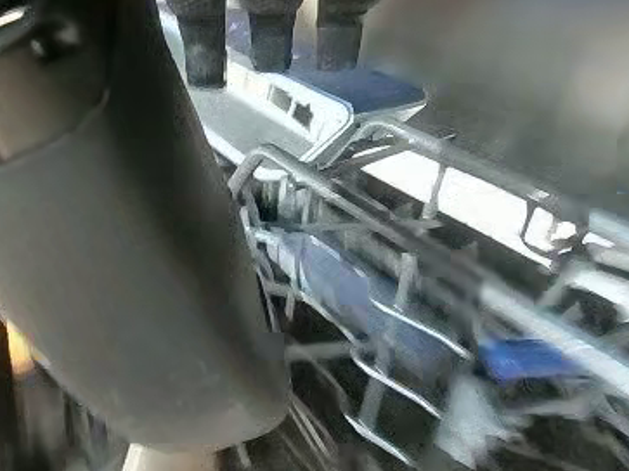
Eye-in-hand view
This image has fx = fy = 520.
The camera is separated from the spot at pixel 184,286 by 0.076 metres.
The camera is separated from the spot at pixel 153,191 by 0.064 metres.
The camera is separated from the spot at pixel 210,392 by 0.094 metres.
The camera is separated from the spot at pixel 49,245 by 0.060 metres.
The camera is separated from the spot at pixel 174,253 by 0.071 metres.
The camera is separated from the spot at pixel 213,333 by 0.087 metres.
